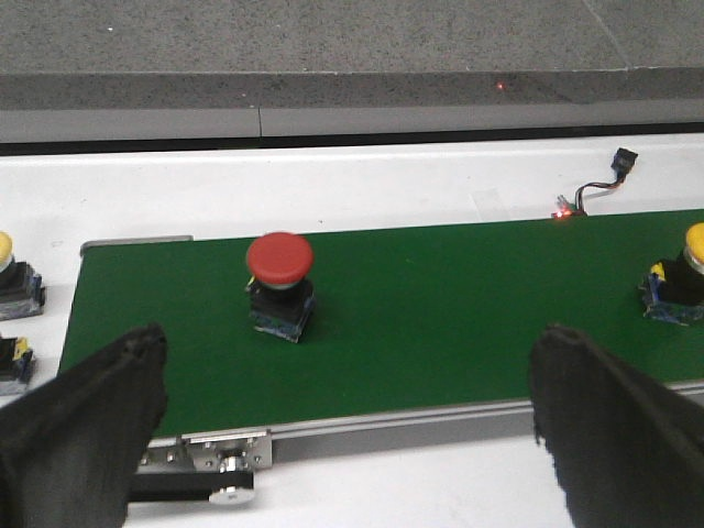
Are the gripper and the red button near (279, 257) aligned to within 1 inch?
no
Are the gripper and the green conveyor belt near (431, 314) aligned to within 2 inches?
no
